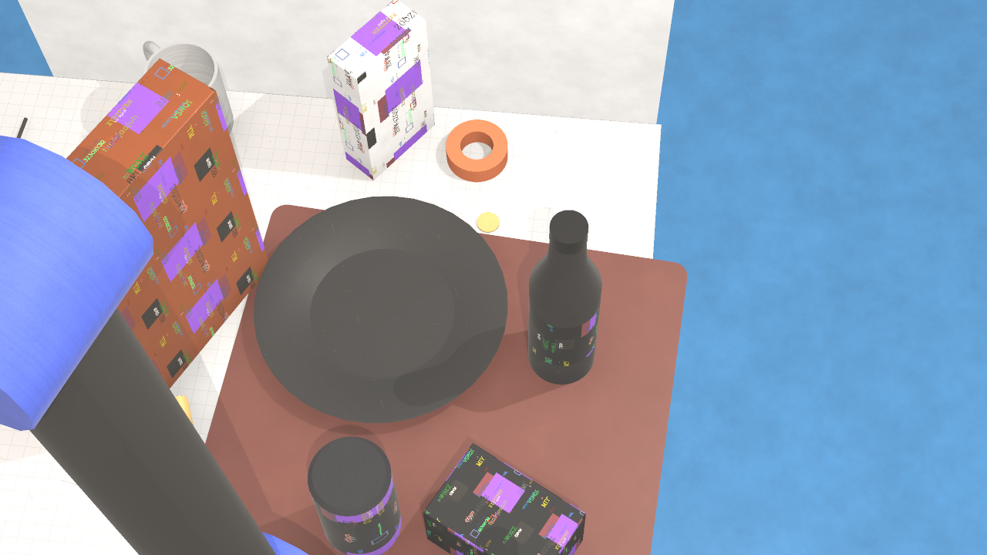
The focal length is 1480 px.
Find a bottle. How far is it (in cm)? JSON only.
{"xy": [564, 304], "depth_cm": 119.5}
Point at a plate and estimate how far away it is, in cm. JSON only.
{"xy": [380, 309], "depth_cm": 135.9}
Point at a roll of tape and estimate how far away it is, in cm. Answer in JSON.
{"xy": [476, 135], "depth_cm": 143.8}
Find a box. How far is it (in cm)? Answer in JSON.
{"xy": [500, 512], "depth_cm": 119.7}
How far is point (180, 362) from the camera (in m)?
1.322
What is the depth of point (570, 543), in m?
1.203
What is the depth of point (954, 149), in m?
2.324
